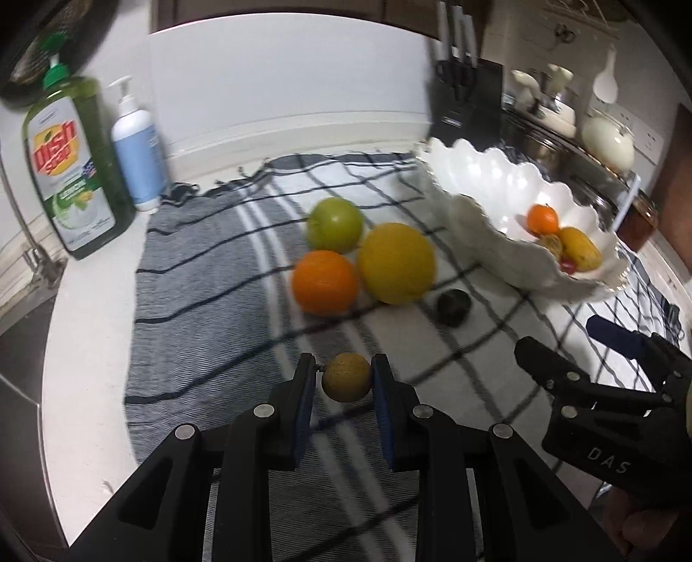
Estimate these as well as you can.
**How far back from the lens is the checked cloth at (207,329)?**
16.7 centimeters

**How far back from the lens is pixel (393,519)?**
9.5 centimeters

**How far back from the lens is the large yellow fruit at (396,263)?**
16.6 centimeters

